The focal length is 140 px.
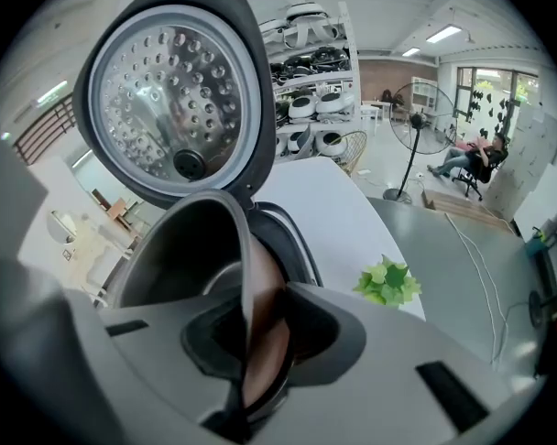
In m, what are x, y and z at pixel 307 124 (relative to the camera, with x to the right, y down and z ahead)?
(0.274, -0.931, 1.121)

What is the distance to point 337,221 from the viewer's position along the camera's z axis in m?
0.379

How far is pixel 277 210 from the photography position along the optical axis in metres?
0.210

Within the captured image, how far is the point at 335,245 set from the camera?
335 millimetres

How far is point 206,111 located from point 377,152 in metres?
3.304

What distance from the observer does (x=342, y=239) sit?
0.341 metres

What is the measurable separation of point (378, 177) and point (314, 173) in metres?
2.007

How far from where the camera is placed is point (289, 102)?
45.66 inches

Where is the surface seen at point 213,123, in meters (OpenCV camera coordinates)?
(-0.068, -0.104, 0.117)

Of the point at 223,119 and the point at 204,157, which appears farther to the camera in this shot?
the point at 204,157

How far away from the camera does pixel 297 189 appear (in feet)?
1.687

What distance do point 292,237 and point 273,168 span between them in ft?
1.913

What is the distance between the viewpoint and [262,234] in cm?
16.9

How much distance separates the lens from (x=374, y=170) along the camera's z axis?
197.3 centimetres

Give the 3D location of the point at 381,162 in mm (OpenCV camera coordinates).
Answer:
(1895, -1085, 2061)

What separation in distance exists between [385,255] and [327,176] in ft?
1.188

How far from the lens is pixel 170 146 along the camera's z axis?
13.3cm

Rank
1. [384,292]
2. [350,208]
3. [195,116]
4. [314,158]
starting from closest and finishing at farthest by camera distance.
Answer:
[195,116], [384,292], [350,208], [314,158]

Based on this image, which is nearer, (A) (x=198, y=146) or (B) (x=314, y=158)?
(A) (x=198, y=146)

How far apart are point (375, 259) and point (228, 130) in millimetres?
372

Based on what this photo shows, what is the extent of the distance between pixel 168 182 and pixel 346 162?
4.583 feet

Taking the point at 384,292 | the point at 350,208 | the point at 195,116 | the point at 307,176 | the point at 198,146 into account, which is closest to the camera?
the point at 195,116

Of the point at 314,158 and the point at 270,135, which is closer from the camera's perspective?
the point at 270,135
